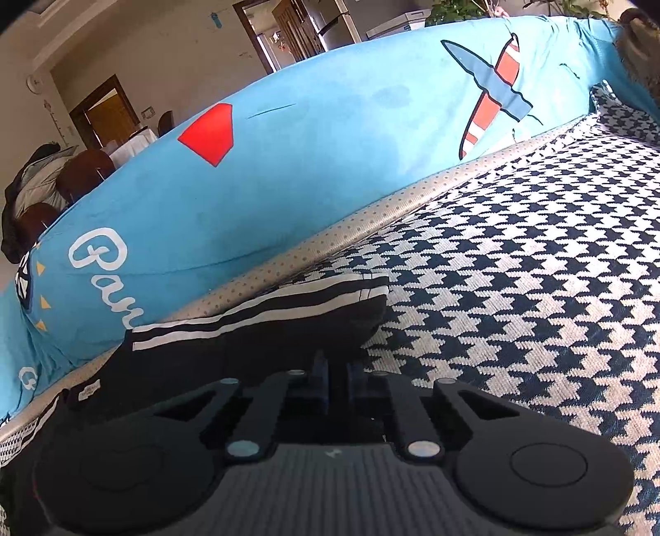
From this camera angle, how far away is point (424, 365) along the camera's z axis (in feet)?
0.512

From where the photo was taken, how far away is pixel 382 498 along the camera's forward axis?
0.044 meters

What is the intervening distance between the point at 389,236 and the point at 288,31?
4585mm

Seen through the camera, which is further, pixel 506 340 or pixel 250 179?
pixel 250 179

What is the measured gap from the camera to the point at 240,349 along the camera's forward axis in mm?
210

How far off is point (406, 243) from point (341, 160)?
0.103m

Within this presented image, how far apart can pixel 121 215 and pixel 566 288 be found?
378 mm

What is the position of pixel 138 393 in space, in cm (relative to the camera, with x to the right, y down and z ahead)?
(-16.2, 8.9, 20.8)

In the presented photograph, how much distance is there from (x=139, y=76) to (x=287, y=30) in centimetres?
209.4

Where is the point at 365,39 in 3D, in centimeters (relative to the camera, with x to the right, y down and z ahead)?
(21.1, -157.6, 148.8)

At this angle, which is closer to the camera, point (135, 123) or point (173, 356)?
point (173, 356)

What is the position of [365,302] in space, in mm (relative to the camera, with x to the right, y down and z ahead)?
(21, 10, 194)

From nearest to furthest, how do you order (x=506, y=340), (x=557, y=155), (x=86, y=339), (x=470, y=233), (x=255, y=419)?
1. (x=255, y=419)
2. (x=506, y=340)
3. (x=470, y=233)
4. (x=557, y=155)
5. (x=86, y=339)

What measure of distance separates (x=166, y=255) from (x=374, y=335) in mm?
218

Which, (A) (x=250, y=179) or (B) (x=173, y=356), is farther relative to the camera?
(A) (x=250, y=179)

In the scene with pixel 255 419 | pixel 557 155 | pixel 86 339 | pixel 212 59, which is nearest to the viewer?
pixel 255 419

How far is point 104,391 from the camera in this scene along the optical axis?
0.232 m

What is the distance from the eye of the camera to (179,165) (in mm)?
252

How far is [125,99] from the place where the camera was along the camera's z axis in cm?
268.9

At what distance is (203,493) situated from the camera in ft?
0.137

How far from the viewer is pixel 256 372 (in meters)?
0.173

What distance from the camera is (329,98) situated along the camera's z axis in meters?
0.251

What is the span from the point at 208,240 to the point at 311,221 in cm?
10.1
